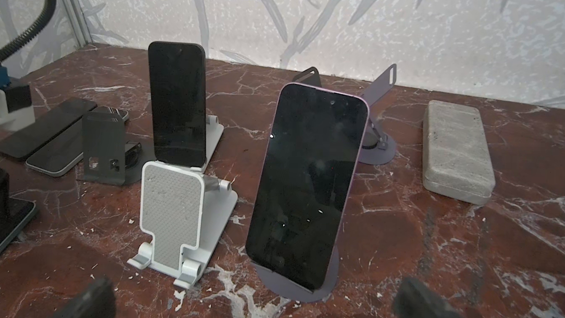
Starting at the grey block at pixel x=457, y=153 in the picture, which horizontal direction leads away from the black phone, left or right?
Answer: right
To tow the grey block at pixel x=457, y=153 farther from the black phone, which way should the robot drag it, left or right?
Answer: right
Which half of the photo should I crop off to remove the part of the empty white stand at pixel x=170, y=206, right or left?
Answer: left
